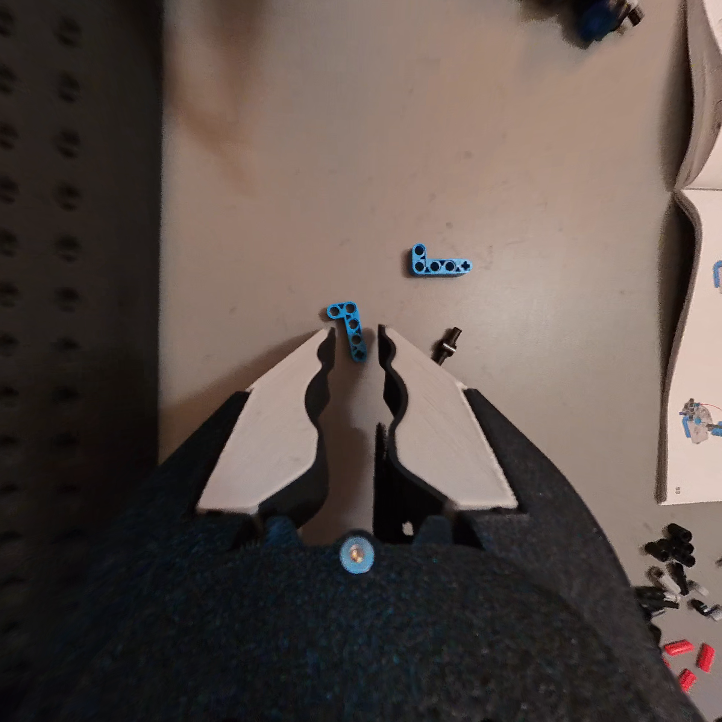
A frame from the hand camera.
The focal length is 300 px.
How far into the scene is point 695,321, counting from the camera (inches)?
6.6 inches
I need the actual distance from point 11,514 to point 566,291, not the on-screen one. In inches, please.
11.5 inches
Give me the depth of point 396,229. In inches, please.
6.3 inches
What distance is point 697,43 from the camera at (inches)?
6.3 inches
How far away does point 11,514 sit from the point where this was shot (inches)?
5.2 inches
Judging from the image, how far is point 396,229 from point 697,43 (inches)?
7.3 inches
